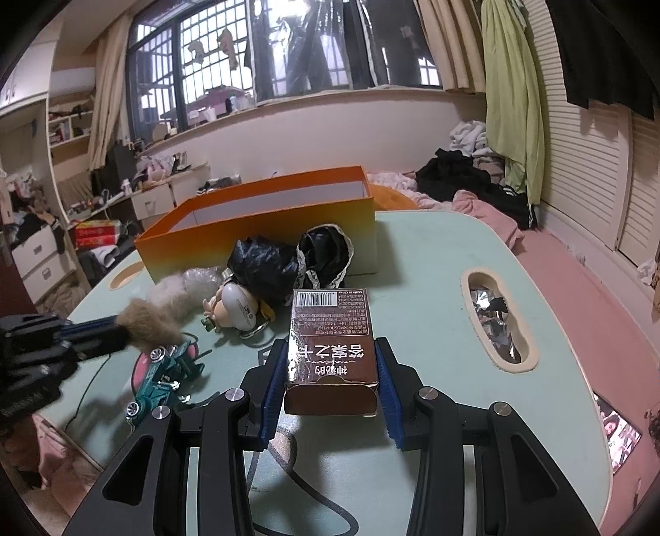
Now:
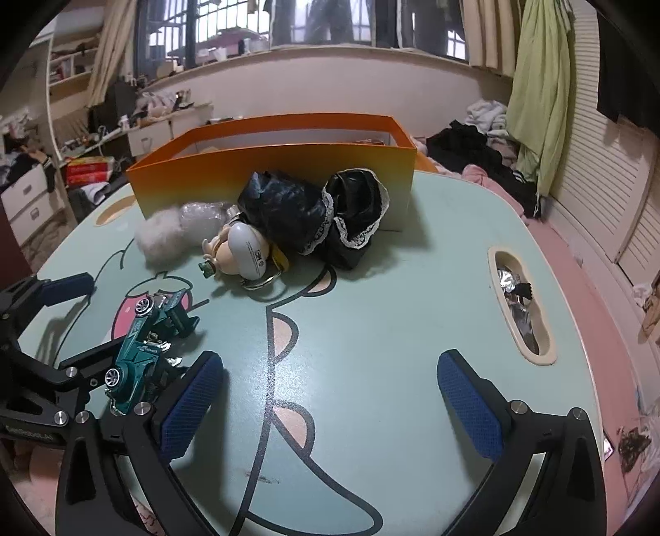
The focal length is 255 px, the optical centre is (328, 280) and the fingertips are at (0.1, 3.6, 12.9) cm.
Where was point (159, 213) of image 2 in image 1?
[165, 279]
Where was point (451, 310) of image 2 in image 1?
[424, 336]
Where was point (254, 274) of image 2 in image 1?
[246, 326]
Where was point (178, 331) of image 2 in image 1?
[187, 375]
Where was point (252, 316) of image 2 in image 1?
[248, 360]
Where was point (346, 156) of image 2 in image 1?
[314, 215]
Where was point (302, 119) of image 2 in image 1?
[280, 182]
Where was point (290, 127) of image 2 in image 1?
[270, 190]
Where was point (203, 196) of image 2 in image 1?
[201, 262]
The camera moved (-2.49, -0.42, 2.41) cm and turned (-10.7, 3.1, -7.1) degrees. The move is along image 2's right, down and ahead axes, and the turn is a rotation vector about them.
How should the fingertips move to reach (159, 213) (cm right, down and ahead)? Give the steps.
In image 1: (165, 279)
Lens distortion: too large to triangulate
Depth by eye ≈ 16.9 cm
Right of the camera ≈ -13.8 cm
Down from the camera ≈ -5.5 cm
Offset = (right, down, depth) - fingertips = (-13.8, -5.5, 16.9) - (0.1, 3.6, 12.9) = (-13.9, -9.1, 4.0) cm
If I closed now, would that point be between the fingertips? no
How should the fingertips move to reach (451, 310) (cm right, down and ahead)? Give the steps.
In image 1: (424, 336)
Lens distortion: too large to triangulate
Depth by eye ≈ 14.3 cm
Right of the camera ≈ 7.6 cm
Down from the camera ≈ 1.8 cm
Offset = (right, down, depth) - fingertips = (7.6, 1.8, 14.3) - (0.1, 3.6, 12.9) = (7.5, -1.8, 1.4) cm
If I closed now, would that point be between the fingertips? no
